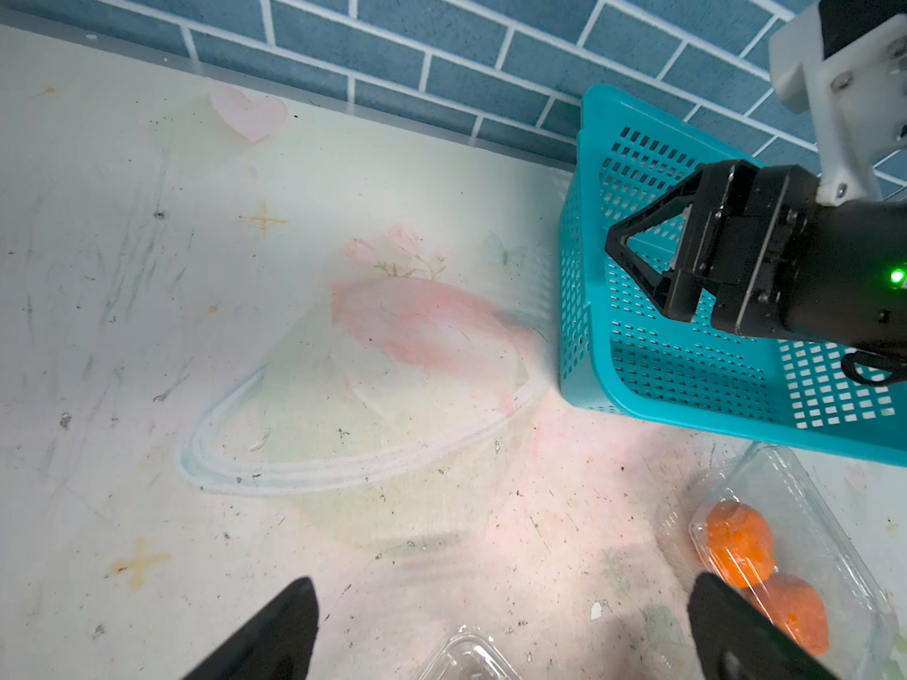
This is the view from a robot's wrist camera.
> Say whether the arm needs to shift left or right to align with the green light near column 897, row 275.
Right
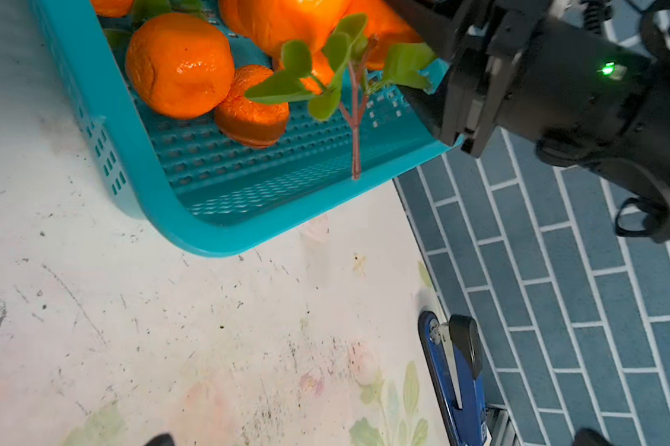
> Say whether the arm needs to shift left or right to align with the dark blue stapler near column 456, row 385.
Right
